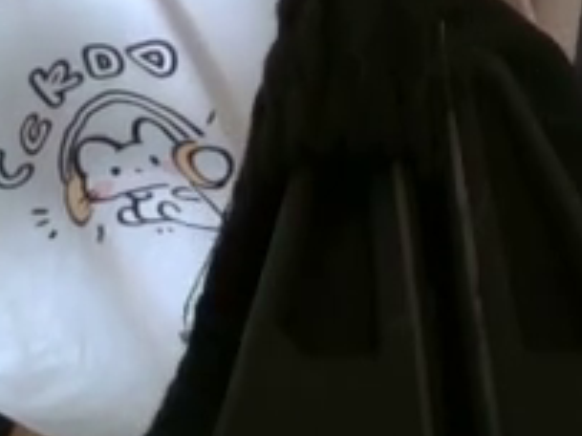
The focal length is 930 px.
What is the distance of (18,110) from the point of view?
0.652 metres

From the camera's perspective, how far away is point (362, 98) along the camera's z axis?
0.109 metres

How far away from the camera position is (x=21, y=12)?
1.946 feet

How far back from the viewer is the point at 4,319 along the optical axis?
79.2 cm
